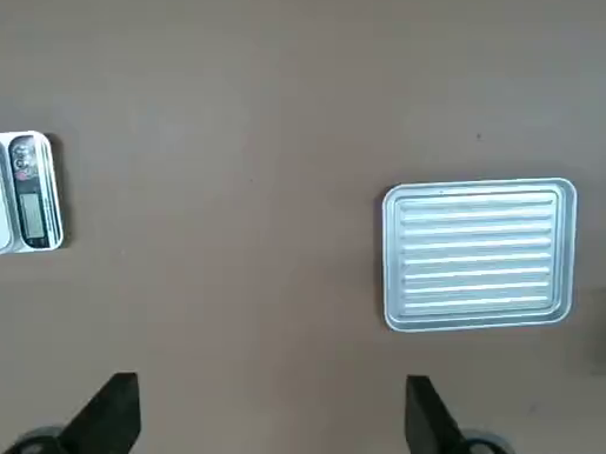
would the silver tray near (479, 252) be more than 600 mm across
Yes or no?

no

